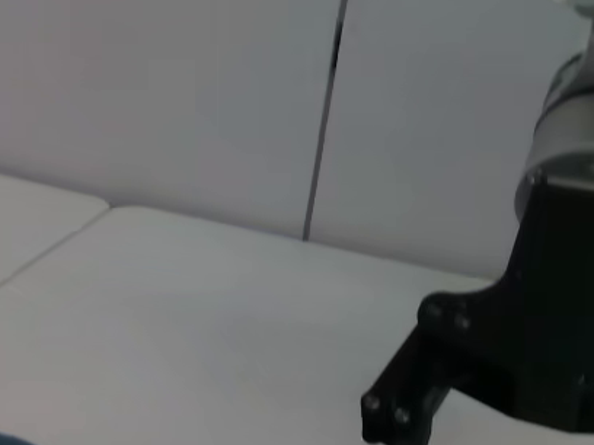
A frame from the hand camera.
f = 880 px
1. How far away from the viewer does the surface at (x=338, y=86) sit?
32.2 in.
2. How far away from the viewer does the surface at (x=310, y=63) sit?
32.1 in.
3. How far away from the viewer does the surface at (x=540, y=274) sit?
11.8 in.
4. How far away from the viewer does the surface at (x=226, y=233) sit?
33.1 in.
